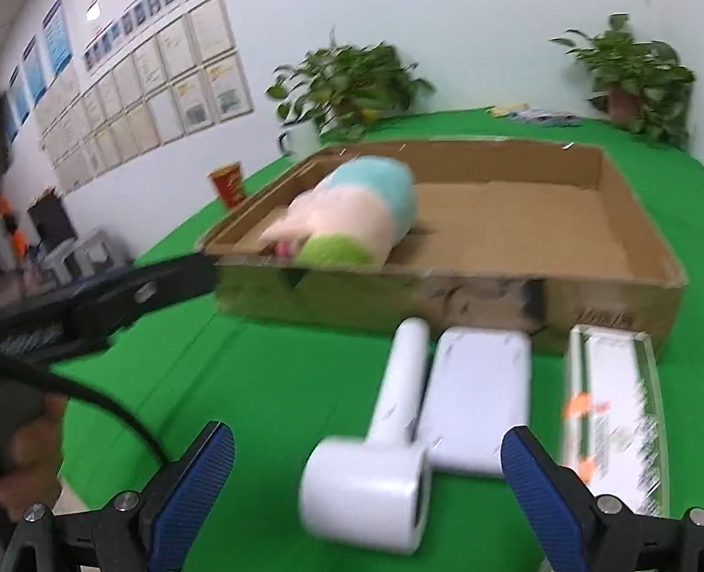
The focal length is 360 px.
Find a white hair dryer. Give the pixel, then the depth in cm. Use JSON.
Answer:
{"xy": [381, 458], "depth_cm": 17.5}

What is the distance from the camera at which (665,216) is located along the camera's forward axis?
402mm

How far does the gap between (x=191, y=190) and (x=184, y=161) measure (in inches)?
7.87

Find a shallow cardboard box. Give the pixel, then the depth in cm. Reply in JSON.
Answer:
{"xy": [646, 298], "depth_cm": 19.9}

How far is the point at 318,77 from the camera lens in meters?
1.164

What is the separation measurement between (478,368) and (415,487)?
0.109 meters

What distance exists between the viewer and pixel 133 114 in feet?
6.294

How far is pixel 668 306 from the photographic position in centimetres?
19.1

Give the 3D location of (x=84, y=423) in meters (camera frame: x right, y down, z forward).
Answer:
(-0.308, 0.144, 0.309)

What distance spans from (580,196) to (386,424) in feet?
1.531

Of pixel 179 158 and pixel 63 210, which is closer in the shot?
pixel 179 158

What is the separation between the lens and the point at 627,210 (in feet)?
1.028

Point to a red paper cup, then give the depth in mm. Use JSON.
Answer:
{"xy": [230, 184], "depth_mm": 719}

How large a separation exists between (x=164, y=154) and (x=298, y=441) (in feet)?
7.663

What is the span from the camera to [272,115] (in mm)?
1600

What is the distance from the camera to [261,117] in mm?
1627

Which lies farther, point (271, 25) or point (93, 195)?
point (93, 195)

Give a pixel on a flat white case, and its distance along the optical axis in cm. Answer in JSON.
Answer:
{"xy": [480, 393], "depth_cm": 22.1}

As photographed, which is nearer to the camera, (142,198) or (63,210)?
(142,198)

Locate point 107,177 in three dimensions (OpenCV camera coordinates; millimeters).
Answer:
(-2004, -949, 2407)

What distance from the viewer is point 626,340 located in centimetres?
20.5
